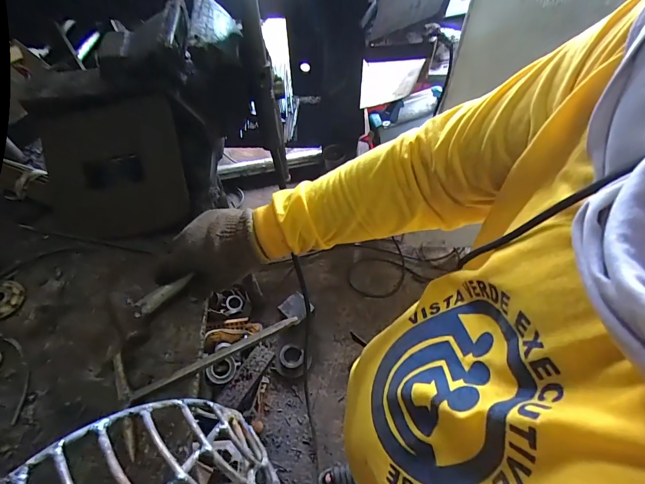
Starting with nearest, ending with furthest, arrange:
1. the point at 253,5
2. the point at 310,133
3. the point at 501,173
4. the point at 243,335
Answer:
the point at 501,173
the point at 253,5
the point at 243,335
the point at 310,133

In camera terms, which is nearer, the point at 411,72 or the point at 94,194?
the point at 94,194

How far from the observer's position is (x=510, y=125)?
0.27 m

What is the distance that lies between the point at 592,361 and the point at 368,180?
0.790 feet

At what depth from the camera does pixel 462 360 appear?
25.7 centimetres

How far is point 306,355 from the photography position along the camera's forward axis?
4.179 feet

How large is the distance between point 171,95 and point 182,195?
136 millimetres

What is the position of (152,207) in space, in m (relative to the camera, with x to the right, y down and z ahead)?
(-0.247, -0.049, 0.520)

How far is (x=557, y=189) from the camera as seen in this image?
219 millimetres

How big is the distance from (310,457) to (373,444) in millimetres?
982

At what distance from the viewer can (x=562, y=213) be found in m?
0.20

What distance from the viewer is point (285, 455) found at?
3.709 ft

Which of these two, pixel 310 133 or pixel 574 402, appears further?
pixel 310 133

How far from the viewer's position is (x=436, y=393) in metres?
0.24

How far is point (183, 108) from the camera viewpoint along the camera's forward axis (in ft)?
1.69

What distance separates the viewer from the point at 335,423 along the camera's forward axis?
1.18 m

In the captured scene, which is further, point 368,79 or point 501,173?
point 368,79

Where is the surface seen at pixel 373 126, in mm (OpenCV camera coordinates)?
(185, -418, 1307)

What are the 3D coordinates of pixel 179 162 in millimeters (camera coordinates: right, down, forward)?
(-200, -111, 502)

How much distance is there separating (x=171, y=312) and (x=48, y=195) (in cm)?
29.4

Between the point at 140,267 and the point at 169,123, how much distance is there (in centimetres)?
20.5

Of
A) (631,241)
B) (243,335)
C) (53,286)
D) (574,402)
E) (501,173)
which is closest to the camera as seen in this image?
(631,241)

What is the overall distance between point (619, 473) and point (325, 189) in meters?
0.32
